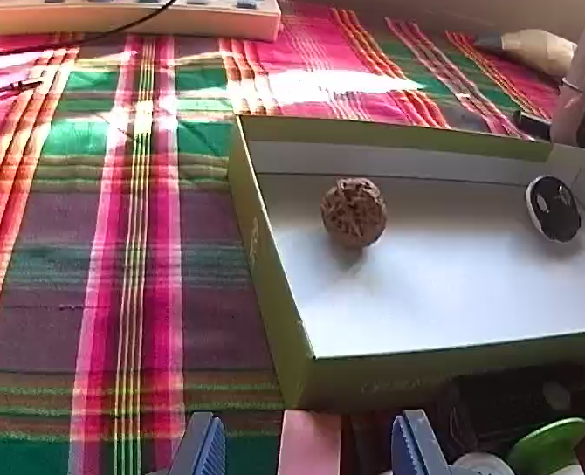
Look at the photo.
Input: How far do you reckon the spot at pixel column 526, row 216 is from the spot at pixel column 464, row 8? Report lengths in centimetres. Answer in JSON.
Output: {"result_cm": 44}
Input: So how far away from us is the spot at pixel column 526, row 216 in this picture? Report lengths in centimetres. Answer in JSON.
Output: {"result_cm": 30}
Input: What distance is the spot at pixel column 156, row 268 from the camera at? Report lengths in centimetres. Answer in JSON.
Output: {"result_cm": 22}
